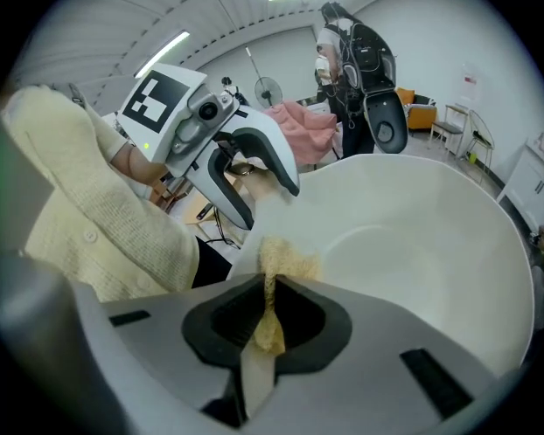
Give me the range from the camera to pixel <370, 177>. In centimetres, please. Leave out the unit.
15.7
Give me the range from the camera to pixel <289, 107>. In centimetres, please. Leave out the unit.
129.0
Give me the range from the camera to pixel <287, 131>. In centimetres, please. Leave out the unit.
112.7
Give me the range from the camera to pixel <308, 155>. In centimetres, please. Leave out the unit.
127.4
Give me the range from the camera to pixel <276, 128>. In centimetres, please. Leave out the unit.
11.2
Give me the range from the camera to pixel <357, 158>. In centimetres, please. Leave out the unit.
15.0
